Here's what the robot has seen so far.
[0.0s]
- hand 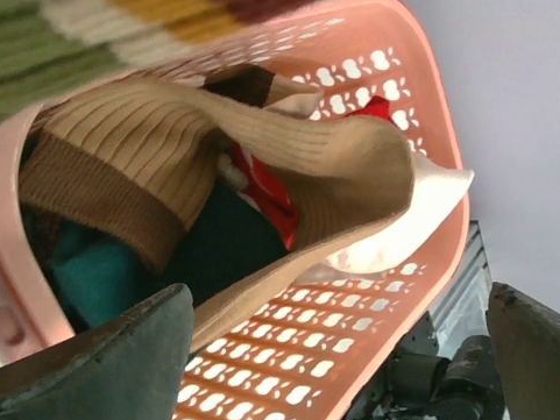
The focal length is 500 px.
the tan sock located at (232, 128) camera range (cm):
24
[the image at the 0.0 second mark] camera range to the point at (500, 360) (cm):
13
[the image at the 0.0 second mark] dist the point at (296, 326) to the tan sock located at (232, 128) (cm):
15
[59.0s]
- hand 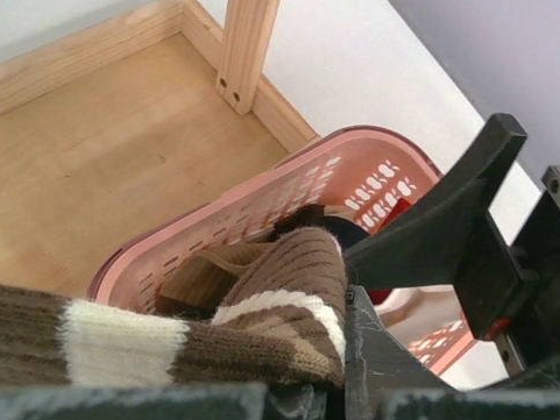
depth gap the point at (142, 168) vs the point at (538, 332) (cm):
34
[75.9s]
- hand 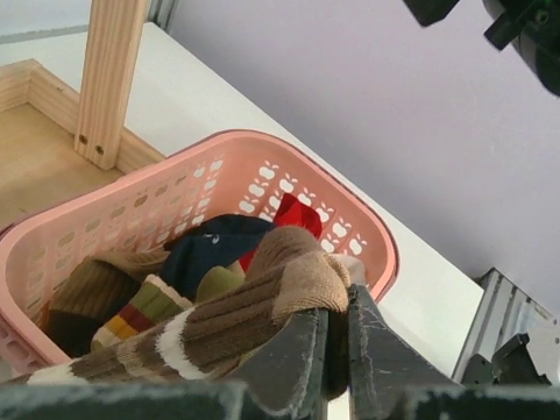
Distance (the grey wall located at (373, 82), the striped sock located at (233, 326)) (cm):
71
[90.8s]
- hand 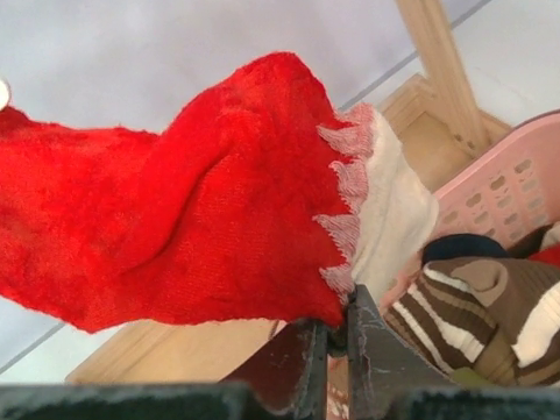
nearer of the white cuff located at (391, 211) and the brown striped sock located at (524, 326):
white cuff
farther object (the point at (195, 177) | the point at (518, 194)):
point at (518, 194)
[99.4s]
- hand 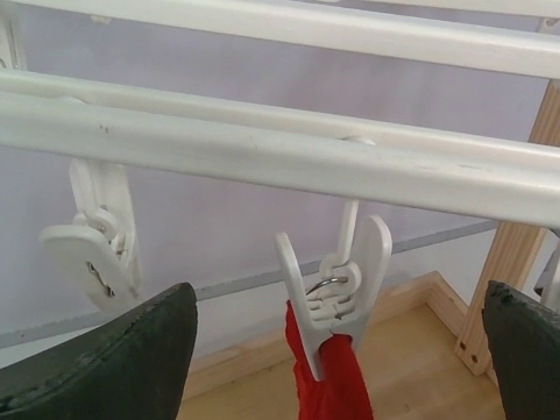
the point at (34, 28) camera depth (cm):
47
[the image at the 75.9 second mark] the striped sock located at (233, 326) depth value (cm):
15
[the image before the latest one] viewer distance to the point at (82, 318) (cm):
14
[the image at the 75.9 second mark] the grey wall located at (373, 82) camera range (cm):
79
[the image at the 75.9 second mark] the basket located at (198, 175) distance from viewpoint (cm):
45
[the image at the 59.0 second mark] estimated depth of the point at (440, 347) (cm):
37
